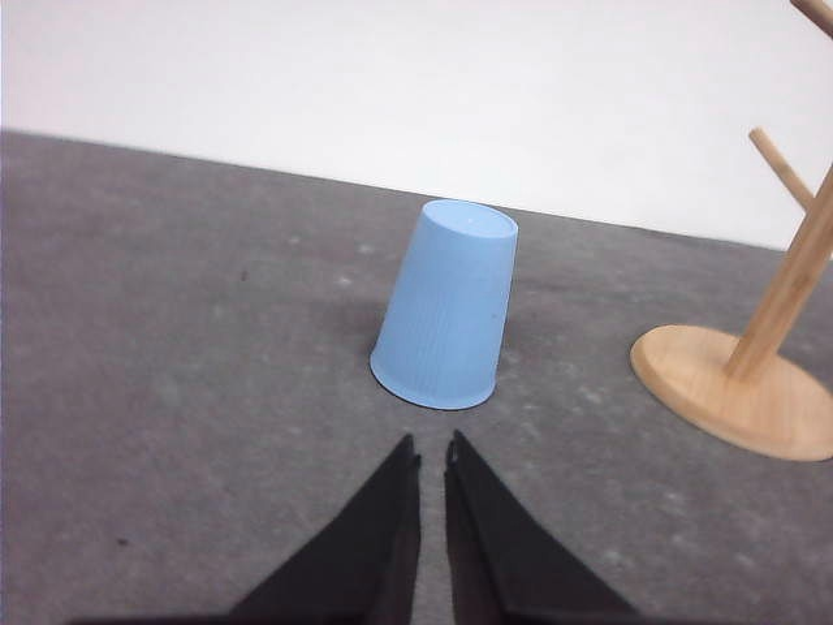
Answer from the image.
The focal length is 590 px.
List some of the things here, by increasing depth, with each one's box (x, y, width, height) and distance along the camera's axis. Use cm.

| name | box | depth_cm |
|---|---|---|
| blue plastic cup | [370, 199, 148, 210] | 33.8 |
| wooden mug rack | [631, 0, 202, 461] | 43.0 |

